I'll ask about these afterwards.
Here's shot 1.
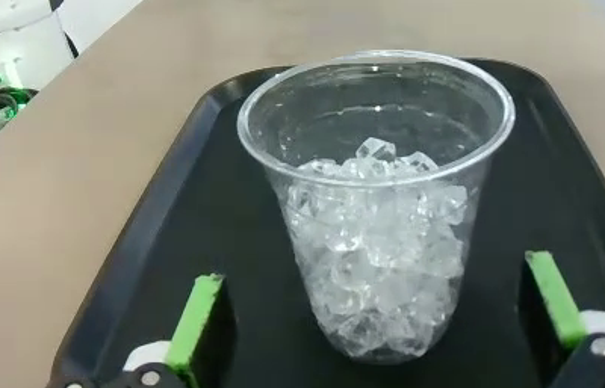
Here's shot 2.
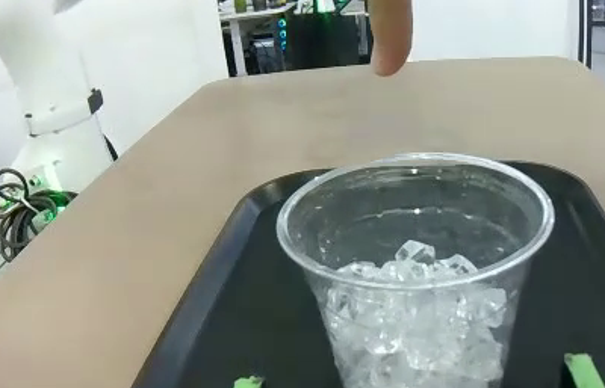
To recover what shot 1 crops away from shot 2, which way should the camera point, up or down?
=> up
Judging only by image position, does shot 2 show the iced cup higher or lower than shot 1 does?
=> lower
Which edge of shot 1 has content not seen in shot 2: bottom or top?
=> bottom
